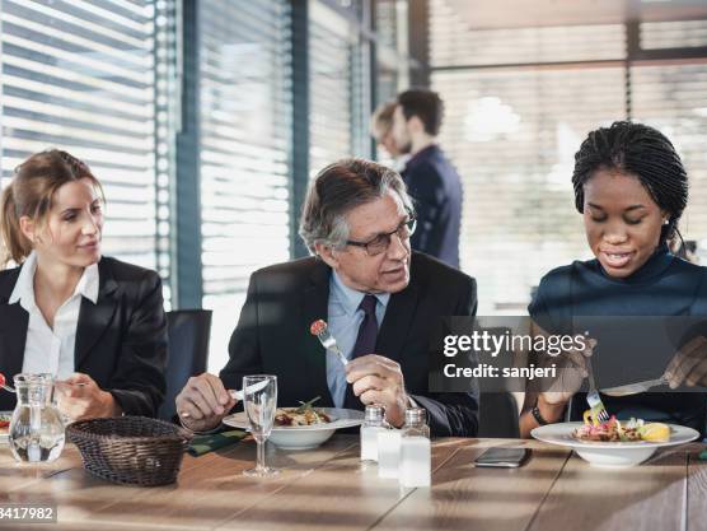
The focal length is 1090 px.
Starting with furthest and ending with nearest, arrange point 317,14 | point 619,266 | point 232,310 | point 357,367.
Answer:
point 317,14 → point 232,310 → point 619,266 → point 357,367

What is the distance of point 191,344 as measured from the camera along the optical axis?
2588 millimetres

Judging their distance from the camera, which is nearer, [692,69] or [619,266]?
[619,266]

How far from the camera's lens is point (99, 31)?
3602mm

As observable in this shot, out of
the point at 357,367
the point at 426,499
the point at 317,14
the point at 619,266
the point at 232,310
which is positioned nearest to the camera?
the point at 426,499

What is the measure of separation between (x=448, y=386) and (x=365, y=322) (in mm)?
225

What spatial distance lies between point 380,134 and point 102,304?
294 cm

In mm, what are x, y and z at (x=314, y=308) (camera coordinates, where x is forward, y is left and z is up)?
(2329, 83, -92)

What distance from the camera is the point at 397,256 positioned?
2252 millimetres

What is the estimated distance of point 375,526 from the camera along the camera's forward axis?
1.36m

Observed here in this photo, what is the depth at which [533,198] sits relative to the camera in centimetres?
688

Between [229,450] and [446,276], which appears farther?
[446,276]

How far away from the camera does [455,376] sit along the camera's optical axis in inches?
87.6

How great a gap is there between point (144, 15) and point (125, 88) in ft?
1.00

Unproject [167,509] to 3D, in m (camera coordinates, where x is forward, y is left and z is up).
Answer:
(1.46, 0.25, -0.33)

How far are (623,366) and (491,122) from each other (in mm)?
4818

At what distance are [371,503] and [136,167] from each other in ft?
8.51

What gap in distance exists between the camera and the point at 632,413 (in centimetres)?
214

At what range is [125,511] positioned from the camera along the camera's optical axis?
146 cm

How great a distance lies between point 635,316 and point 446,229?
9.06ft

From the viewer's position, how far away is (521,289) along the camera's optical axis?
685 centimetres

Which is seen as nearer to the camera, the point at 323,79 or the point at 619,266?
the point at 619,266

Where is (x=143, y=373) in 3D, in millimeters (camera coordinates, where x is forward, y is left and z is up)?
(2518, 484, -249)
